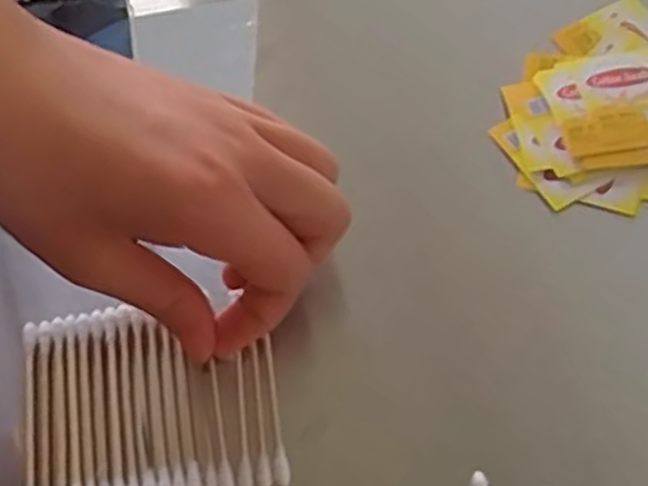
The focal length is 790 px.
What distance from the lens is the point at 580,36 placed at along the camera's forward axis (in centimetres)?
34.5

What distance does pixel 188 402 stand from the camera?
269mm

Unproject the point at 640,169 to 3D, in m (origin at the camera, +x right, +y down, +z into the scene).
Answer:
(0.119, -0.028, 0.311)

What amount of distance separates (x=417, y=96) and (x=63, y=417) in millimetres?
253

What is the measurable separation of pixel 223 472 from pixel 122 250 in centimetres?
8.0

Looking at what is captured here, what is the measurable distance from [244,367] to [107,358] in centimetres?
4.9

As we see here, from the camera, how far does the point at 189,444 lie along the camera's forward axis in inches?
10.31

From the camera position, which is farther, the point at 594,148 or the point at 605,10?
the point at 605,10

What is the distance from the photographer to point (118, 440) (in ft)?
0.866

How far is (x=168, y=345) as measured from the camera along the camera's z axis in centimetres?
27.8

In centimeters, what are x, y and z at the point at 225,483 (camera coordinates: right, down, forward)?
(-3.2, 7.8, 25.5)

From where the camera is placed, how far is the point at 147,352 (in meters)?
0.278

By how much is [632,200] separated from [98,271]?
0.198 m

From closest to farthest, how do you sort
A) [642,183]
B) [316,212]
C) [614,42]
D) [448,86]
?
[316,212], [642,183], [614,42], [448,86]

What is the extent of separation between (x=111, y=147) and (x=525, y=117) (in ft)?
0.579

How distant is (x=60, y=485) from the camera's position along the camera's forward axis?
0.256 meters

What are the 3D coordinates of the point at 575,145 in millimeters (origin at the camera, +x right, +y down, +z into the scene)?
(97, -38, 315)

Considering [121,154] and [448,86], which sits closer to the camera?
[121,154]

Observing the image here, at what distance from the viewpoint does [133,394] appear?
0.272 m

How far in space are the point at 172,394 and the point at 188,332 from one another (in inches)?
0.96

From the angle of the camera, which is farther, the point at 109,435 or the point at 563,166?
the point at 563,166

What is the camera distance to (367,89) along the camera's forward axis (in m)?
0.439

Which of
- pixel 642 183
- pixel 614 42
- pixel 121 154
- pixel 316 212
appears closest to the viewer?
pixel 121 154
